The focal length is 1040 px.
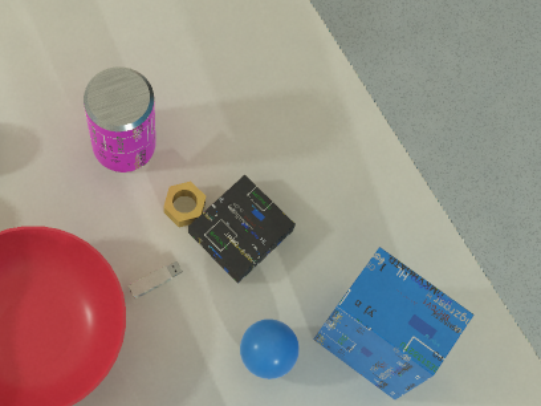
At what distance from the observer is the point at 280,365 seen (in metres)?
0.97

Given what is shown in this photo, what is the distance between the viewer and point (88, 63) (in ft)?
3.62

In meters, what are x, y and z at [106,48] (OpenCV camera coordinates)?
(-0.177, -0.167, 1.111)

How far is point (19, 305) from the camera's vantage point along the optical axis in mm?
1014

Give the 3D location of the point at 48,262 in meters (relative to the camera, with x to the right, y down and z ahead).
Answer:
(-0.218, 0.058, 1.016)

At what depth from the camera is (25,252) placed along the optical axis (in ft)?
3.31

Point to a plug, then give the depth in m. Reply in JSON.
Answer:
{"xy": [154, 280], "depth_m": 1.028}

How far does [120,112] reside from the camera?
0.96 meters

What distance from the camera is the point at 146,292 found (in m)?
1.03

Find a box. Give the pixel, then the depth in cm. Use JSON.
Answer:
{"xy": [393, 325], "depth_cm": 88.3}

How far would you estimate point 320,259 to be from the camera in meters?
1.06

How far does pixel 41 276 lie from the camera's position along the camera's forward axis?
1.02m
